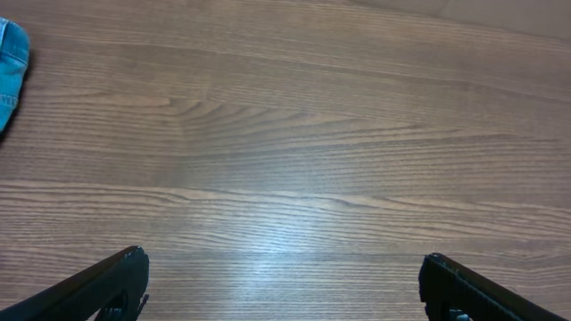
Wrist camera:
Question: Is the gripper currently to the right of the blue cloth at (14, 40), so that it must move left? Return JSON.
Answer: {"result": true}

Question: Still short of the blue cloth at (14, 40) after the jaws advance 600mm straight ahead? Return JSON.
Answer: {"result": false}

